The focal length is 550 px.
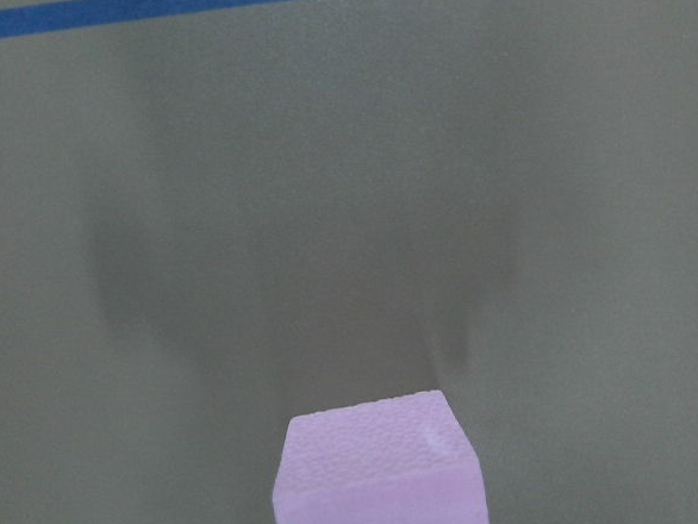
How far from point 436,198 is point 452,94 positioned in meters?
0.039

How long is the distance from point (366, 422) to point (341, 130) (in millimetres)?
109

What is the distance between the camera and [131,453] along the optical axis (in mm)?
221

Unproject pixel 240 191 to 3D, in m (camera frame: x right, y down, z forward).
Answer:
(-0.042, -0.027, 0.210)

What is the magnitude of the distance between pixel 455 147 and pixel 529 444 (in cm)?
12.3

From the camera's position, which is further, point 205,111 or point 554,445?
point 554,445

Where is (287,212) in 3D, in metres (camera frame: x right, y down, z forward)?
(-0.024, -0.019, 0.211)

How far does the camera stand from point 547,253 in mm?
216

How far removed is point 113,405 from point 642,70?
0.243m

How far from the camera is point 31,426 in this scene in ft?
0.717

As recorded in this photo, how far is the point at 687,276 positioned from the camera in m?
0.219

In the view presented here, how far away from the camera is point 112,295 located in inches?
8.40

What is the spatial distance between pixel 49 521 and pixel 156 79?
18.3 centimetres

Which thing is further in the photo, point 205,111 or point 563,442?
point 563,442

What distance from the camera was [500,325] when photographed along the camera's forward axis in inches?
8.63

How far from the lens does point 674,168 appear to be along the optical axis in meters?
0.213

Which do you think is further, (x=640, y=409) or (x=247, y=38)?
(x=640, y=409)

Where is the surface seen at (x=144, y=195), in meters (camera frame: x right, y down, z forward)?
(-0.078, -0.025, 0.209)

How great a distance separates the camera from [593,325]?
8.67 inches

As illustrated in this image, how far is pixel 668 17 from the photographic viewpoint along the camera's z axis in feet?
0.676

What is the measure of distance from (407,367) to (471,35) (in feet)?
0.426
